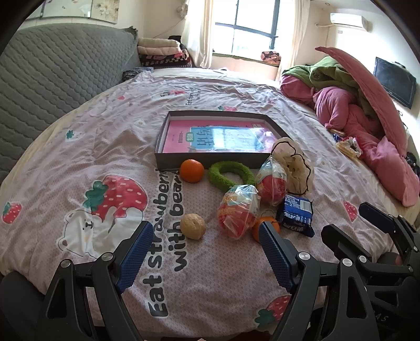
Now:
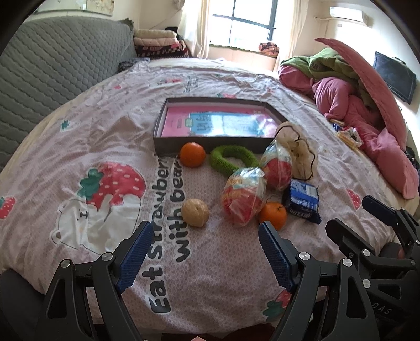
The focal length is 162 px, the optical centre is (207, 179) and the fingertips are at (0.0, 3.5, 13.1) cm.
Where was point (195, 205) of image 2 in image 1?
[193, 220]
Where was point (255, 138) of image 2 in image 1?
[253, 153]
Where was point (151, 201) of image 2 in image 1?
[152, 215]
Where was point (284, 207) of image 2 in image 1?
[277, 221]
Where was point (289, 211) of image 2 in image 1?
[283, 225]
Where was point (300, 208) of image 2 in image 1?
[293, 222]
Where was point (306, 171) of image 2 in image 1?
[301, 185]
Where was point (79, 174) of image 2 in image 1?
[84, 186]
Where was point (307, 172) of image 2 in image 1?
[303, 186]
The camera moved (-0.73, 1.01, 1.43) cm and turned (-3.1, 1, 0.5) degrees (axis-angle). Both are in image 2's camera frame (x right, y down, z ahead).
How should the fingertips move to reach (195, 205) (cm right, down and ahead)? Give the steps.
Same point in image 1: (193, 220)
Lens distortion: small
With the camera's turn undone = (193, 220) rotated by (3.1, -1, -0.5) degrees = (191, 211)
Shift in y = 211 - 205 = 6 px, too small to triangulate
Estimated depth ≈ 18.2 cm
Right of the camera = (x - centre x) × depth / focal length = (195 - 207) × 18.2 / 162 = -1.3 cm
Down from the camera = (y - centre y) × depth / focal length = (205 - 179) × 18.2 / 162 = 2.9 cm
Offset = (right, down, depth) - fingertips = (-1.3, 2.9, 18.2) - (0.0, 3.5, 13.1) = (-1.3, -0.6, 5.1) cm
Is that point where the fingertips would close? no
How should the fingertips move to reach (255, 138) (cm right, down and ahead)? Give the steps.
Same point in image 1: (253, 153)
Lens distortion: small
With the camera's turn undone = (253, 153) rotated by (3.1, -1, -0.5) degrees = (250, 144)
Shift in y = 144 - 138 = 6 px, too small to triangulate
Estimated depth ≈ 26.9 cm
Right of the camera ≈ 8.4 cm
Down from the camera ≈ -7.3 cm
Offset = (right, down, depth) - fingertips = (8.4, -7.3, 26.9) - (0.0, 3.5, 13.1) = (8.4, -10.8, 13.8) cm
Is that point where the fingertips would close? no
